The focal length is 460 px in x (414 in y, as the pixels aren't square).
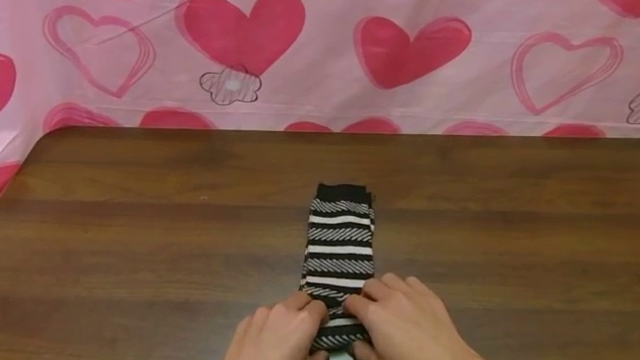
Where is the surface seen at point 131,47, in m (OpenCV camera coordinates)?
(-0.252, -0.196, 0.602)

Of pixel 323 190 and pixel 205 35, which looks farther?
pixel 323 190

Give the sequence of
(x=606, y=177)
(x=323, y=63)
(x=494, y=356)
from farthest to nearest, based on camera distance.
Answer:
1. (x=606, y=177)
2. (x=323, y=63)
3. (x=494, y=356)

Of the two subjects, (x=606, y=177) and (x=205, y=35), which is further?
(x=606, y=177)

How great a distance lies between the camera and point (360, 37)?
56.3cm

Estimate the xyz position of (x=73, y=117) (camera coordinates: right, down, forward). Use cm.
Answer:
(-38.5, -11.1, 72.8)

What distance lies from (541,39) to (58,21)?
2.064 ft

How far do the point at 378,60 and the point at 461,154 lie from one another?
0.727 feet

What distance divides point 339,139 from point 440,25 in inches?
10.44

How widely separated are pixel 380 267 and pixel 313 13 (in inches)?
14.05

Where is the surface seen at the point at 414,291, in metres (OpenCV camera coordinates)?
(0.096, 0.122, 0.487)

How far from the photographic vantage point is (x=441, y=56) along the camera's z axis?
1.947ft

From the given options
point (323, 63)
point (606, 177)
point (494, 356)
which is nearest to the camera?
point (494, 356)

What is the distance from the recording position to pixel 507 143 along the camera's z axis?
720 mm

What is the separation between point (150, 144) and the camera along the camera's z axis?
734 mm

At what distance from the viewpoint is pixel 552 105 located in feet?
2.189

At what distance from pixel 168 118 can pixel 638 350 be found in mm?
691

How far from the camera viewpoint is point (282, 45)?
1.928 ft

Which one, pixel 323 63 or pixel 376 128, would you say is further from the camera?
pixel 376 128

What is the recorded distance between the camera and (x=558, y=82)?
0.627 metres

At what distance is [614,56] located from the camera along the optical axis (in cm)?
58.4

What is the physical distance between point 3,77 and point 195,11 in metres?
0.249

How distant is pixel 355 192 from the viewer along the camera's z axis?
64.0 cm
